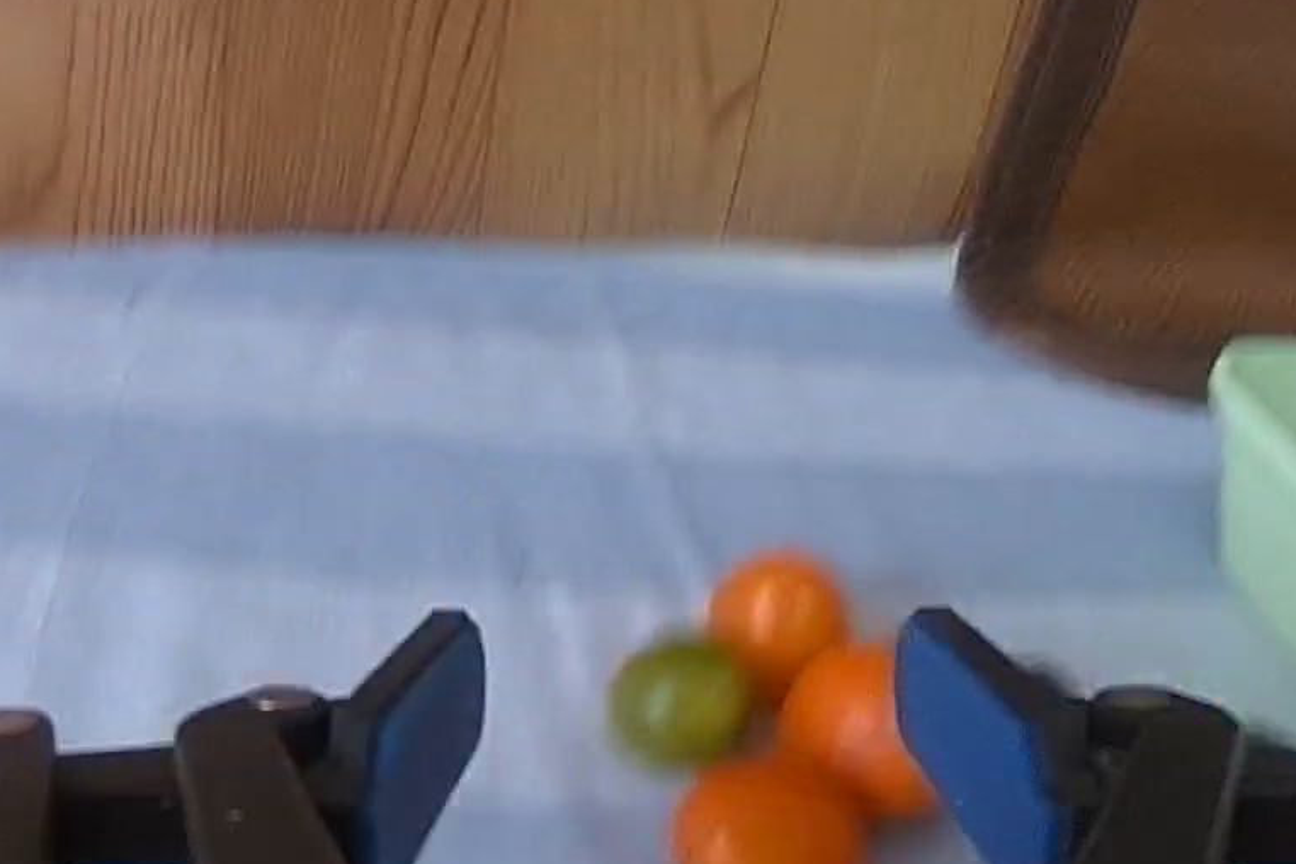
[request] At a 1 cm opening, is the green fruit @ (681, 698) narrow enough for the gripper fingers? Answer yes or no.
[reply] No
[request] Looking from the green fruit @ (681, 698) in the image, is the small orange @ (766, 842) up or down?
[reply] Down
